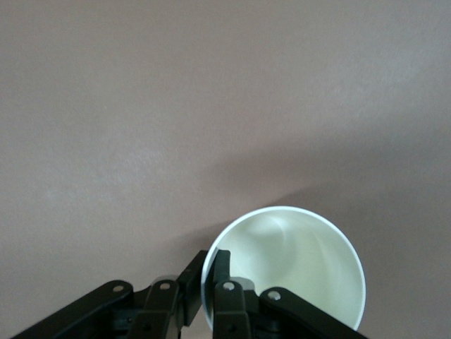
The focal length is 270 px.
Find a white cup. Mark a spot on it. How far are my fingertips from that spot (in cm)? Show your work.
Where the fingertips would meet: pixel (210, 276), depth ≈ 16.4 cm
White cup: pixel (282, 246), depth ≈ 20.6 cm
Ahead = object depth − fingertip depth = 20.6 − 16.4 = 4.2 cm
Right of the fingertips ≈ 5.2 cm
Down from the fingertips ≈ -0.6 cm
Straight-line distance = √(ahead² + right² + down²) = √(4.2² + 5.2² + (-0.6)²) = 6.7 cm
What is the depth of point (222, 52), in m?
0.209
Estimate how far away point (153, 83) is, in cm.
21.0
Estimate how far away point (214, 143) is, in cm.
21.0
